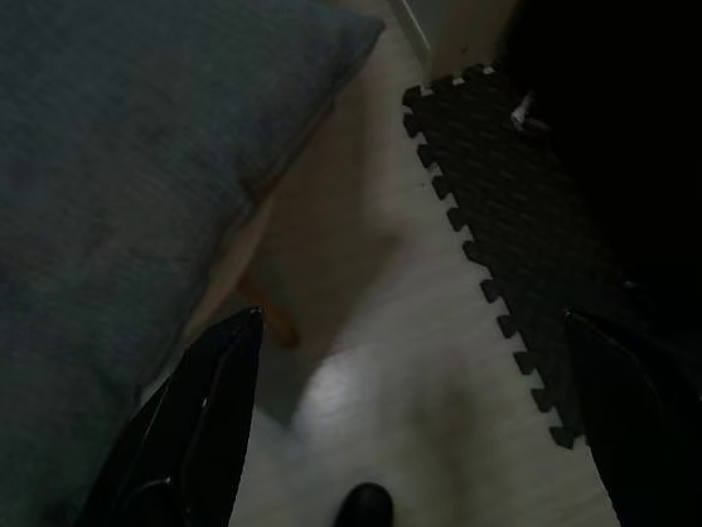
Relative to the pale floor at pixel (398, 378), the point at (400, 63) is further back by 13.2 cm.
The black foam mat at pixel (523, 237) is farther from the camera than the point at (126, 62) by 47.7 cm.
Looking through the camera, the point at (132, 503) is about 6.6 cm away.
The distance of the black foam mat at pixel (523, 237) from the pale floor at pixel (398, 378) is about 26.2 cm.
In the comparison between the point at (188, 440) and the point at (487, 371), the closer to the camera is the point at (188, 440).
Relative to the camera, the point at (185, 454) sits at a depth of 7.2 cm.
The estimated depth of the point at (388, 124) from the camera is 77.7 cm.
